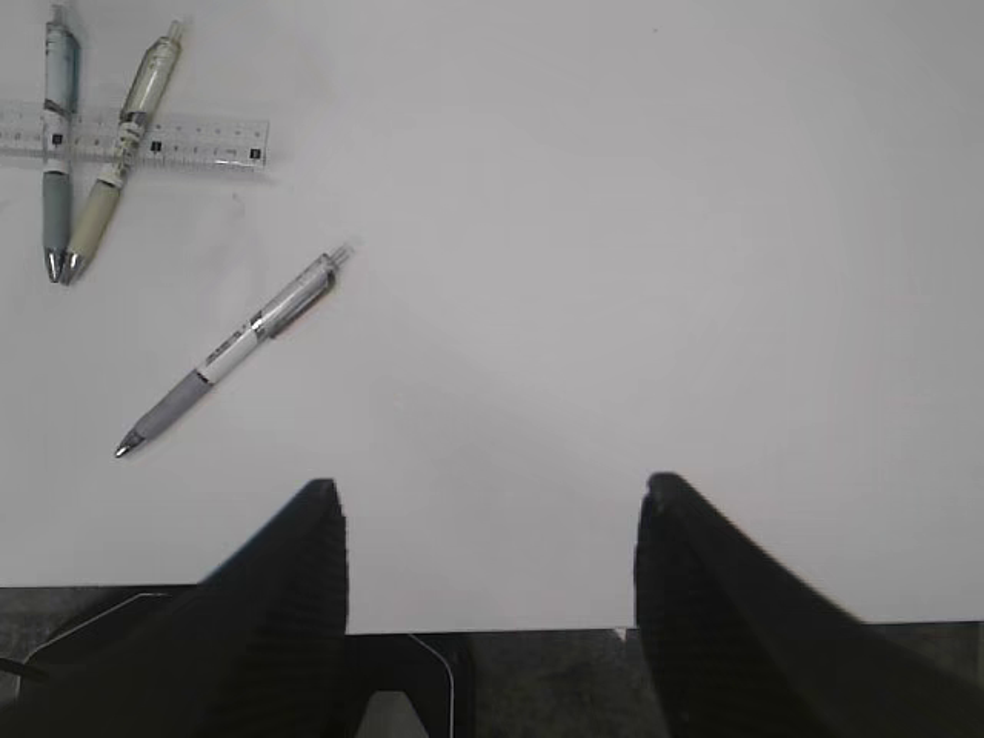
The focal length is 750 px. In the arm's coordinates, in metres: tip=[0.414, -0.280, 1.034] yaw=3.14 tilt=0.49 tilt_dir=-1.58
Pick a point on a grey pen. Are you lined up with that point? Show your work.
Grey pen: at (59, 42)
Where the gripper would land: (476, 424)
Gap right in the picture ≈ -0.213 m
Gap up in the picture ≈ 0.200 m
Picture right, in the arm's axes = (cos(yaw), sin(yaw)) = (cos(3.14), sin(3.14)) = (-1.000, 0.002)
Picture up, in the arm's axes = (-sin(yaw), cos(yaw)) = (-0.002, -1.000)
Move = gap right * picture right + gap up * picture up = -0.213 * (-1.000, 0.002) + 0.200 * (-0.002, -1.000) = (0.213, -0.200) m
Goal = tip + move = (0.414, -0.280) + (0.213, -0.200) = (0.627, -0.480) m
Length of the move = sqrt(0.213^2 + (-0.200)^2) = 0.292 m
Lined up (within 0.02 m)? 0.292 >= 0.02, so no
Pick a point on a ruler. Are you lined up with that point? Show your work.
Ruler: at (179, 142)
Where the gripper would land: (476, 424)
Gap right in the picture ≈ -0.150 m
Gap up in the picture ≈ 0.146 m
Picture right, in the arm's axes = (cos(yaw), sin(yaw)) = (cos(3.14), sin(3.14)) = (-1.000, 0.002)
Picture up, in the arm's axes = (-sin(yaw), cos(yaw)) = (-0.002, -1.000)
Move = gap right * picture right + gap up * picture up = -0.150 * (-1.000, 0.002) + 0.146 * (-0.002, -1.000) = (0.150, -0.146) m
Goal = tip + move = (0.414, -0.280) + (0.150, -0.146) = (0.564, -0.426) m
Length of the move = sqrt(0.150^2 + (-0.146)^2) = 0.209 m
Lined up (within 0.02 m)? 0.209 >= 0.02, so no
